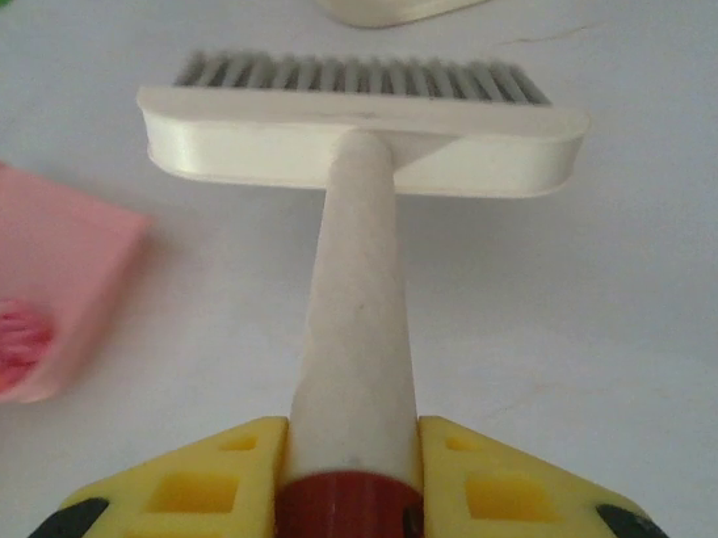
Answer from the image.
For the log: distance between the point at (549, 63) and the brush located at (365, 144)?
Around 20.5 centimeters
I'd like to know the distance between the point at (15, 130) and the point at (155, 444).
Around 28.2 centimeters
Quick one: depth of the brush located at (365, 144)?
Around 15.7 centimeters
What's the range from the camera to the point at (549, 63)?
Around 30.7 centimeters
